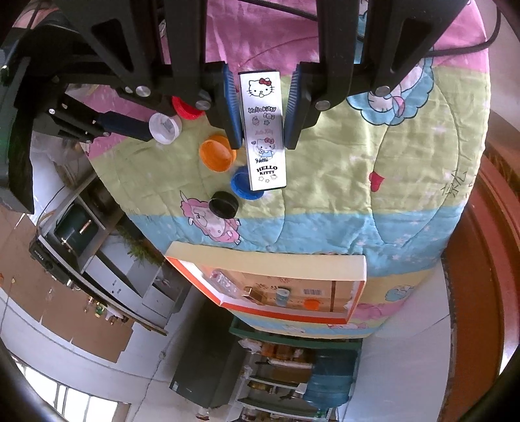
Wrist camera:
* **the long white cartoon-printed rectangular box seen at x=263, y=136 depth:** 117 mm
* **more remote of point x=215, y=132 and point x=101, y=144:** point x=101, y=144
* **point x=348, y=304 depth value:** 308 mm
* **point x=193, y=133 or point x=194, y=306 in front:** point x=193, y=133
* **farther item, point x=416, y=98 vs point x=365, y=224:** point x=365, y=224
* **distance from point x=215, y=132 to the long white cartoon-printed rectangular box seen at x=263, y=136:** 55 mm
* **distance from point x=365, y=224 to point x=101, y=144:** 340 mm
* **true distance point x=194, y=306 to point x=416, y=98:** 2685 mm
